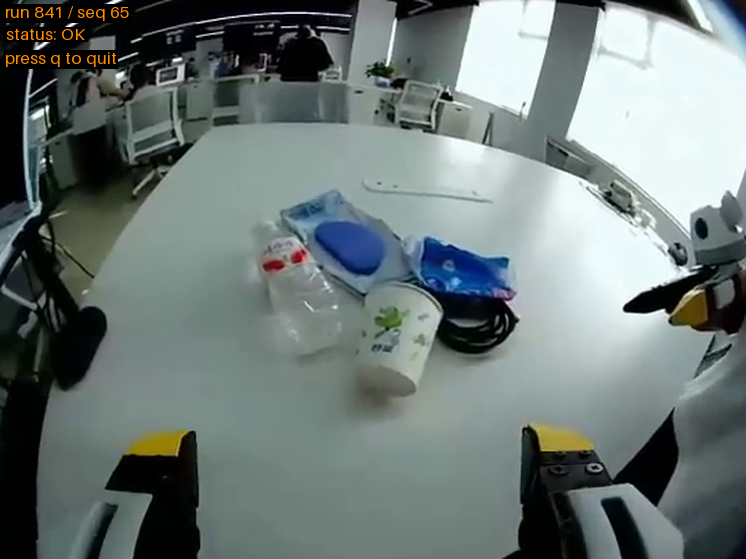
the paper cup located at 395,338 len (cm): 10
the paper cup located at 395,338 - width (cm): 6
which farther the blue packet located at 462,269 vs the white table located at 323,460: blue packet
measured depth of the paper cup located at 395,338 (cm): 22
